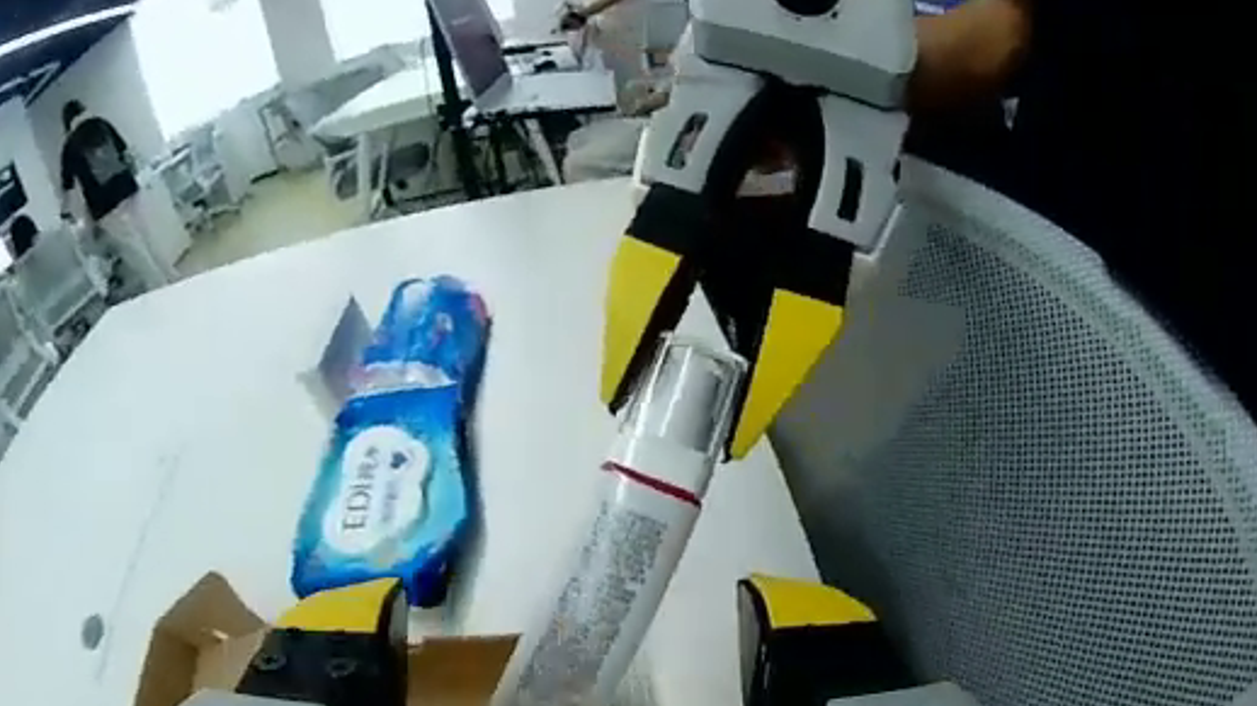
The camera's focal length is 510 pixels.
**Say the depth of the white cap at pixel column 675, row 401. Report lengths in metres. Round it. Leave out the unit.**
0.13

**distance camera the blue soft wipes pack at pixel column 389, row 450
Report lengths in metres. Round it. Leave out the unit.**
0.35

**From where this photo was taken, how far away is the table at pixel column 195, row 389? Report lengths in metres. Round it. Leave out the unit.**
0.50

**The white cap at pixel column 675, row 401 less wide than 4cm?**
Yep.

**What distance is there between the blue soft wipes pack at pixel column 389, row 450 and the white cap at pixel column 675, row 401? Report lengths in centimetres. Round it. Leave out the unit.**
28

